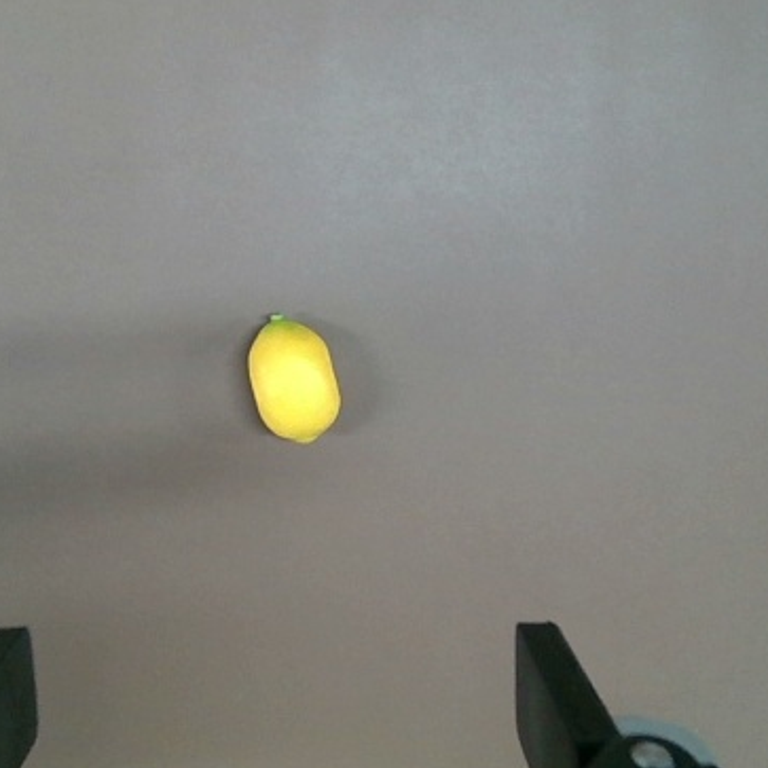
To grasp the lemon, the gripper must open about 2 in.
Looking through the camera, the lemon is about 22 in away.
A ruler laid along the lemon would read about 4 in.
